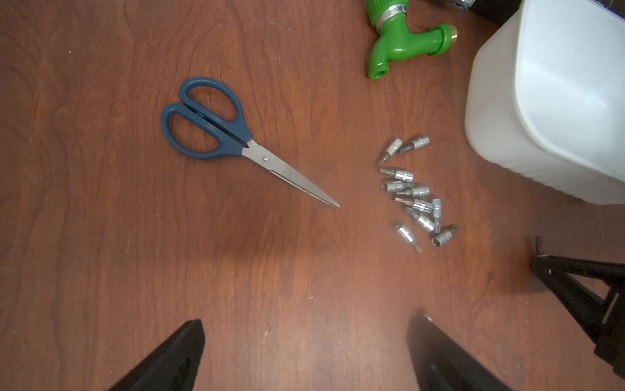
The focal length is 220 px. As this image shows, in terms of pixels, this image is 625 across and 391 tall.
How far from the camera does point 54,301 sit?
160mm

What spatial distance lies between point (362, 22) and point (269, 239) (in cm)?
23.7

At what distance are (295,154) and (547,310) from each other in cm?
32.1

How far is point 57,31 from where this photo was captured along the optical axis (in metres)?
0.180

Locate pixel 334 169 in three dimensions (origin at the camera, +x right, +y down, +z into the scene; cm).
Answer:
(2.6, -2.8, 21.3)

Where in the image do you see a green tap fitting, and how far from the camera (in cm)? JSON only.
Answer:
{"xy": [402, 36], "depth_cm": 21.7}

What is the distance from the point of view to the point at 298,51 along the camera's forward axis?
0.219 metres

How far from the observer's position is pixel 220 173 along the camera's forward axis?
7.53 inches

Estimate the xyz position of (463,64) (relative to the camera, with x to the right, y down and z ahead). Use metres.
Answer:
(0.184, -0.151, 0.259)

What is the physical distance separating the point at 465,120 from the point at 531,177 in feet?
0.333

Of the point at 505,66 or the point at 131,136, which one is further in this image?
the point at 505,66

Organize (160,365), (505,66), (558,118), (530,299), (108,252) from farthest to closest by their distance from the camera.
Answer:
(558,118)
(530,299)
(505,66)
(108,252)
(160,365)

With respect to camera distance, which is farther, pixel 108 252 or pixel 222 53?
pixel 222 53

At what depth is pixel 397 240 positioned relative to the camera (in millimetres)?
218

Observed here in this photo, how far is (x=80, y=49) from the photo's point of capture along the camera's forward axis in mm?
181

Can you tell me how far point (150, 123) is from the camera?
185 millimetres

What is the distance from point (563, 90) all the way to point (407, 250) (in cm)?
29.6

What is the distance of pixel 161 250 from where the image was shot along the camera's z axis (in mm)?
176
